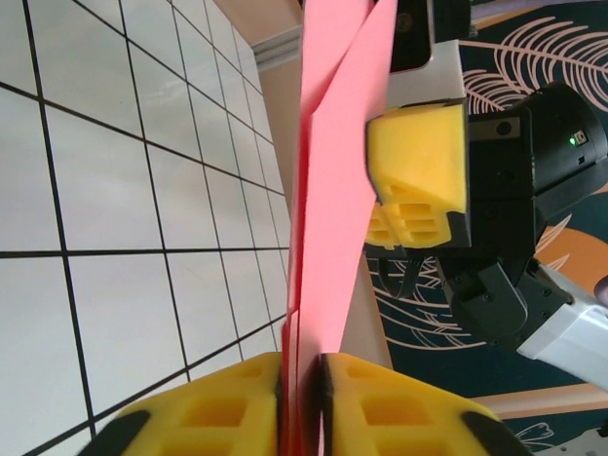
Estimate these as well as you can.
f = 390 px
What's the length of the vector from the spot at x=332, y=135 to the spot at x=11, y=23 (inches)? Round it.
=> 10 in
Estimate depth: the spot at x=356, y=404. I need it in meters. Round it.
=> Close to 0.07 m.
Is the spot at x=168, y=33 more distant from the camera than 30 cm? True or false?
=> true
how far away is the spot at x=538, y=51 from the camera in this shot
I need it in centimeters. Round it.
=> Its depth is about 70 cm.
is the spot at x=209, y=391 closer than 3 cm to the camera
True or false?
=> false
